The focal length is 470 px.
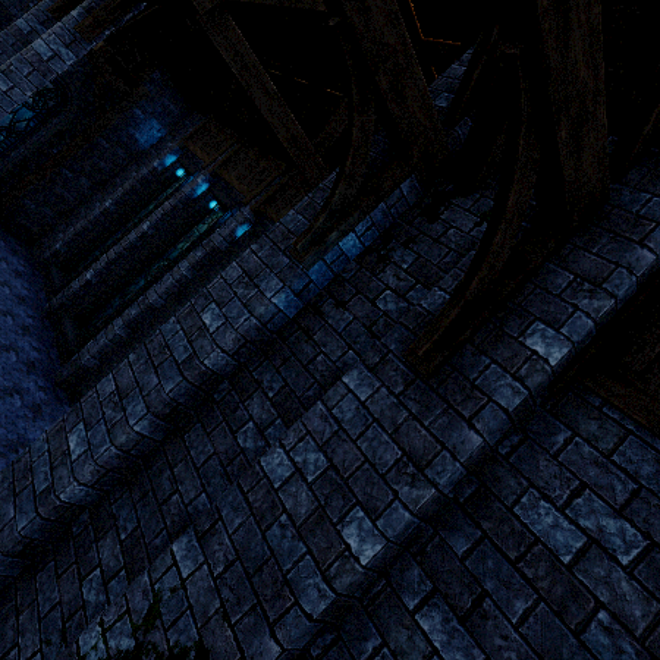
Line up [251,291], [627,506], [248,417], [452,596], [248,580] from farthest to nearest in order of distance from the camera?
[251,291], [248,417], [248,580], [452,596], [627,506]

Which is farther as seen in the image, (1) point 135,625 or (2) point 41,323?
(2) point 41,323

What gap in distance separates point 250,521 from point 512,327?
1.98 m

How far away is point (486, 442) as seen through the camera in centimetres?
262

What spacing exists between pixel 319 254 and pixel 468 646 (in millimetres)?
2811

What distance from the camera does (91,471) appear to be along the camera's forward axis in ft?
13.1

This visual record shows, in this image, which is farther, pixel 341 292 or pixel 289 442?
pixel 341 292

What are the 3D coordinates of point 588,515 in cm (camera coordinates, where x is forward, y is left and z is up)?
(237, -133, -94)

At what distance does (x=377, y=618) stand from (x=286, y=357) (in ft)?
6.46

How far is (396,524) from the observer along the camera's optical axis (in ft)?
8.45

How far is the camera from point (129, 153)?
53.0 feet

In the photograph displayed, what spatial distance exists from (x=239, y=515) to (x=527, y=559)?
169cm

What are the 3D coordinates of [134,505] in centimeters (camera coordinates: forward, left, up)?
(393, 150, -135)

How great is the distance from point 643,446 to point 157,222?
13.0 meters

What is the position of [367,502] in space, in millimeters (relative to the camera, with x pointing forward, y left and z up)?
(2688, -221, -950)

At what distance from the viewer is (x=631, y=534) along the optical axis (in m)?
2.24

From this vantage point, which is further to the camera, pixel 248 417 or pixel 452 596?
pixel 248 417

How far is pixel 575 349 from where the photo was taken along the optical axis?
264 centimetres

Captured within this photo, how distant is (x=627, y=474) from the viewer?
2365 mm

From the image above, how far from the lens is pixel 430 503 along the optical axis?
2.63 metres

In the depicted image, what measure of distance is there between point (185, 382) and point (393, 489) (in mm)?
2083

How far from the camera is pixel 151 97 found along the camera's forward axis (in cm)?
1553

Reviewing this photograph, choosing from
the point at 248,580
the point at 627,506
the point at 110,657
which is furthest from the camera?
the point at 110,657
